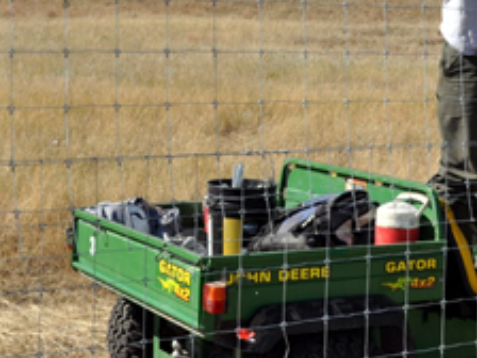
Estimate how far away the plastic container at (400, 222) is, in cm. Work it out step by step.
Edges: (374, 219), (420, 219)
Physical size ≈ 18.3 cm
Size in the image = 420 − 374 = 46 px
Focal length ≈ 960 px
Depth = focal length × physical size / size in the image = 960 × 18.3 / 46 = 381.9 cm
